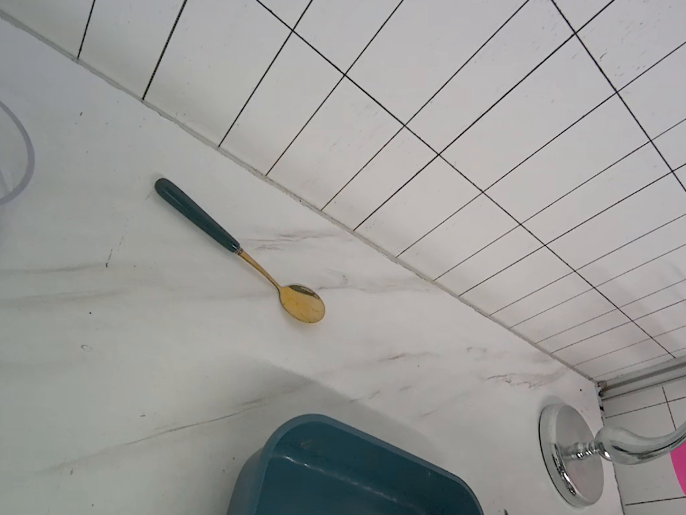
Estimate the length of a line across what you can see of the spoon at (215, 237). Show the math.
Physical span: about 18.8 cm
Edge pixels: (157, 192), (321, 318)
Apparent span = sqrt((321 - 157)^2 + (318 - 192)^2) = 207 px
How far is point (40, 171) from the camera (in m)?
0.340
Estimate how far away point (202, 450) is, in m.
0.344
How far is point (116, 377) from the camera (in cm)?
32.1
